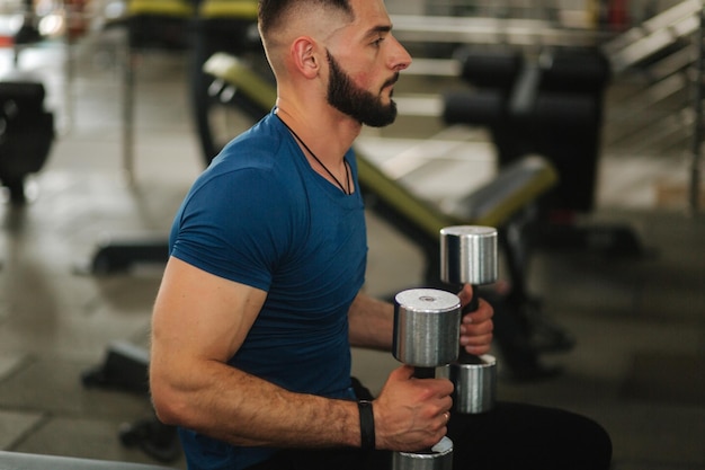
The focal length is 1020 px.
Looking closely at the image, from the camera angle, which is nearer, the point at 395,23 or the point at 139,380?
the point at 139,380

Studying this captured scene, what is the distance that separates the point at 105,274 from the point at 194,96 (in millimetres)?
725

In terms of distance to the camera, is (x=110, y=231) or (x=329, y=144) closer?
(x=329, y=144)

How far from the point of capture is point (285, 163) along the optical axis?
135cm

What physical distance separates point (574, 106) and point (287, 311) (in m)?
2.76

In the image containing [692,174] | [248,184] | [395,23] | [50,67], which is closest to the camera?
[248,184]

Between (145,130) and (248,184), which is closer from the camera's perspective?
(248,184)

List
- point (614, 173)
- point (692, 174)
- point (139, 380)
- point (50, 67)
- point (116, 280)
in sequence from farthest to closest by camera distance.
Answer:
point (50, 67) > point (614, 173) > point (692, 174) > point (116, 280) > point (139, 380)

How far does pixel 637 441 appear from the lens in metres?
2.47

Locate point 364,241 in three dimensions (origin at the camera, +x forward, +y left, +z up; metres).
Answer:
(1.49, -0.02, -0.01)

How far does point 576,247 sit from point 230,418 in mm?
2963

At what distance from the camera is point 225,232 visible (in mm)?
1245

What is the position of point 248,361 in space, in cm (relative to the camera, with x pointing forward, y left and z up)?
(137, 14, -17)

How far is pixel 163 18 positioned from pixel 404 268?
55.2 inches

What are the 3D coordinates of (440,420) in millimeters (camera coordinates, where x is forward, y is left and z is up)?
(1247, -108, -228)

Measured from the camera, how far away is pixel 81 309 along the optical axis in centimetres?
336

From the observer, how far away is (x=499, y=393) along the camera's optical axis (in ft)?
9.09

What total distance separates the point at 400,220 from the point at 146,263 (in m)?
1.25

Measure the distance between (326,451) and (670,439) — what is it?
137 cm

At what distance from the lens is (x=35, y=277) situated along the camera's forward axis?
143 inches

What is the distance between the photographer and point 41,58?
841 cm

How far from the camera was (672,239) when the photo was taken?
164 inches

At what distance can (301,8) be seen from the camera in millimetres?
1371
